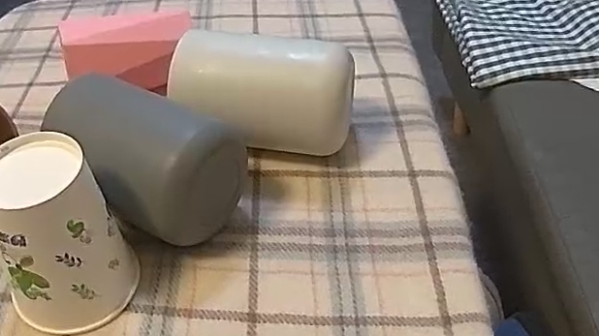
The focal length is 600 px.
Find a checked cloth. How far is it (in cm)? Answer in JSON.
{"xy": [596, 17], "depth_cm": 81.5}
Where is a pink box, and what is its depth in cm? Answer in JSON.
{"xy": [123, 44], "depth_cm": 41.0}
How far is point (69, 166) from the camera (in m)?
0.259
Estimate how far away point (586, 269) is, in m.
0.525
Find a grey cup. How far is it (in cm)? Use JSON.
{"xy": [150, 158], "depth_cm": 29.2}
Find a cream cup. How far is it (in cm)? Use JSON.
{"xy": [262, 92], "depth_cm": 34.2}
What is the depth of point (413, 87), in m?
0.424
